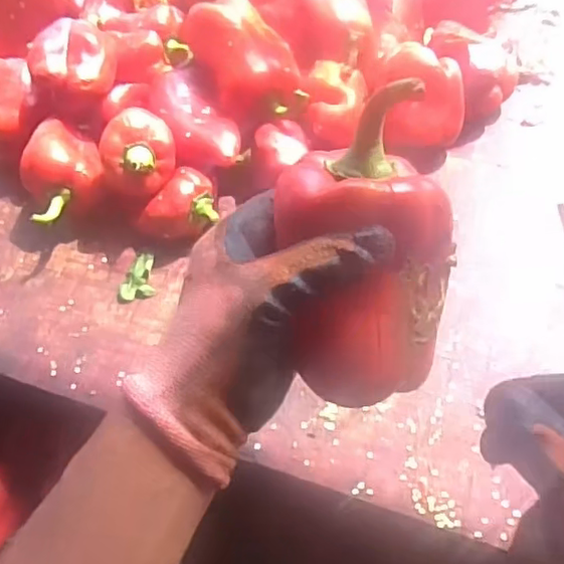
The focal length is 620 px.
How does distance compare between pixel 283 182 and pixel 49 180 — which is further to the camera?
pixel 49 180

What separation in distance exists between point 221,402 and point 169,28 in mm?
517

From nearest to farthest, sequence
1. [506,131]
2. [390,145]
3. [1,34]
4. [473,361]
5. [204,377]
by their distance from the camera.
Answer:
[204,377]
[473,361]
[390,145]
[506,131]
[1,34]

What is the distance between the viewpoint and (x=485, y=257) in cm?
54.9

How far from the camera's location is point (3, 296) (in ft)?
1.907

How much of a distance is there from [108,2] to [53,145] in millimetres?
282

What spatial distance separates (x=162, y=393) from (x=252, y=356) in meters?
0.043

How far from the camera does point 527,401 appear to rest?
243 mm

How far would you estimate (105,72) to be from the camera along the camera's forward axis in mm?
608

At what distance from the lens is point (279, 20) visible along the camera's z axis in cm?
66.5

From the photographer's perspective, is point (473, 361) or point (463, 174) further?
point (463, 174)

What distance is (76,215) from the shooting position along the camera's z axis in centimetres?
59.8

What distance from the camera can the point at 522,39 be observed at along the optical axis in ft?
2.338

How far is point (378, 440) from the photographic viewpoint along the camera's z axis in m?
0.459

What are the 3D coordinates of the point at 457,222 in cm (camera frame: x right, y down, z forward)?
(16.3, -5.5, 57.3)

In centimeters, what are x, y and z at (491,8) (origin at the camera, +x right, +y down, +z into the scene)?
(22.5, -29.4, 66.4)

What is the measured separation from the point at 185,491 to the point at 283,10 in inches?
21.60

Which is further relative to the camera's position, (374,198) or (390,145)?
(390,145)

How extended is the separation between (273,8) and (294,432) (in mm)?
455

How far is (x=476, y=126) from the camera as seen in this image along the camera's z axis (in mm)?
615

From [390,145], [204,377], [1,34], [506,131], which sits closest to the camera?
[204,377]

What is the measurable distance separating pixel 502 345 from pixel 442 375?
2.16 inches

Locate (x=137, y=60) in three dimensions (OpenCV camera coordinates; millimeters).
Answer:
(-152, -233, 650)
